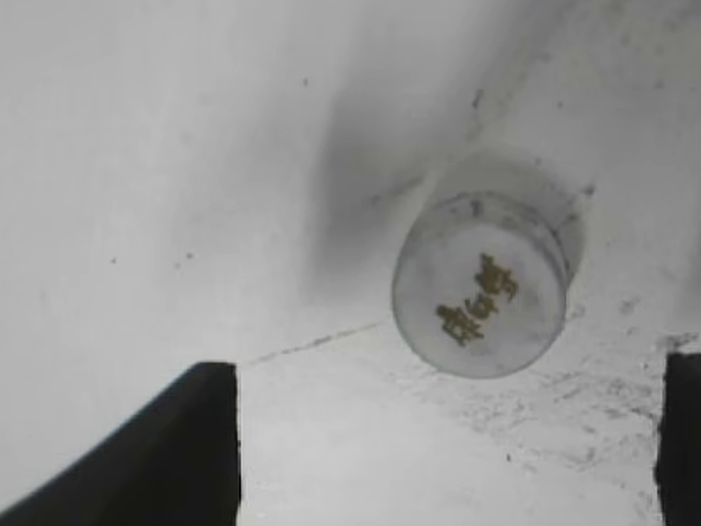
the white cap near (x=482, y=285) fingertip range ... 3 centimetres
